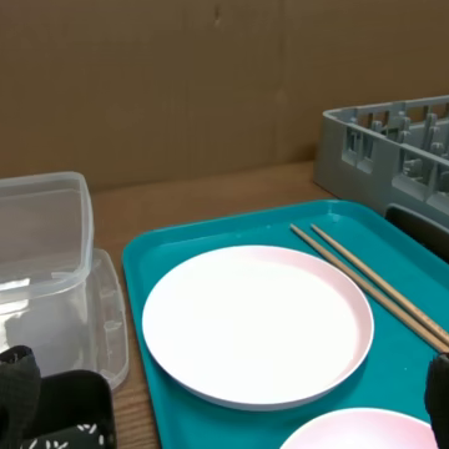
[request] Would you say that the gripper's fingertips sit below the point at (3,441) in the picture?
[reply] No.
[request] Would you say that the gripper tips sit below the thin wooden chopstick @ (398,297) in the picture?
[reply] Yes.
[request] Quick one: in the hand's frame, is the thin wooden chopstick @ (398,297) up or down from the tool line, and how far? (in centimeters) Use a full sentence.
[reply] The gripper's vertical error to the thin wooden chopstick @ (398,297), expressed in its own frame, is 14.9 cm down.
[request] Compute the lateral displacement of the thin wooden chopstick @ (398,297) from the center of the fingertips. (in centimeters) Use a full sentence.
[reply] With respect to the gripper tips, the lateral displacement of the thin wooden chopstick @ (398,297) is 15.0 cm right.
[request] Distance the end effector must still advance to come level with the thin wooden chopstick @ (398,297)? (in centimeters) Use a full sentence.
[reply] The remaining forward travel before the fingers are even with the thin wooden chopstick @ (398,297) is 23.2 cm.
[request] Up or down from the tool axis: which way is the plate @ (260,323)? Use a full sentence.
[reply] For pointing at the plate @ (260,323), the required vertical shift in the gripper's frame is down.
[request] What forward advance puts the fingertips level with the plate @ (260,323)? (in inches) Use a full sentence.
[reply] For the fingertips to be even with the plate @ (260,323), the arm must advance 8.0 in.
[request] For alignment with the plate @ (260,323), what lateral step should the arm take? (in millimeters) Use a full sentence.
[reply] Taken left-right from the claw, the plate @ (260,323) is located 22 mm right.
